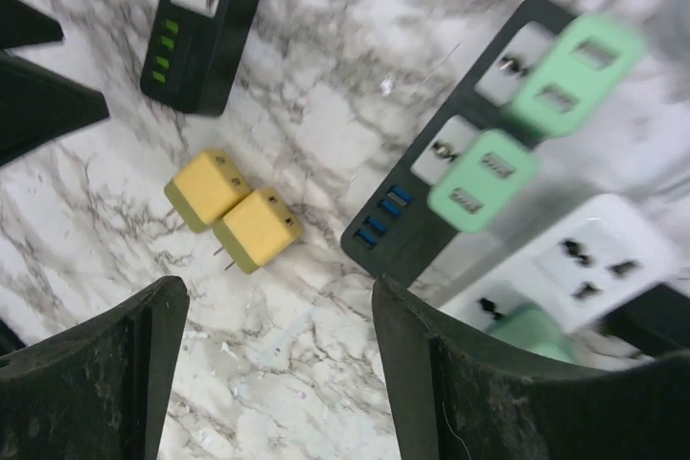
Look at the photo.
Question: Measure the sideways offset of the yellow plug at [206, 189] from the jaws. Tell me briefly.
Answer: From here, 5.0 cm to the left.

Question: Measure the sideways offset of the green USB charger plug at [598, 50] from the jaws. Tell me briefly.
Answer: From here, 11.3 cm to the right.

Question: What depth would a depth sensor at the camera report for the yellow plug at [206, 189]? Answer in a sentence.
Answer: I'd say 27.3 cm.

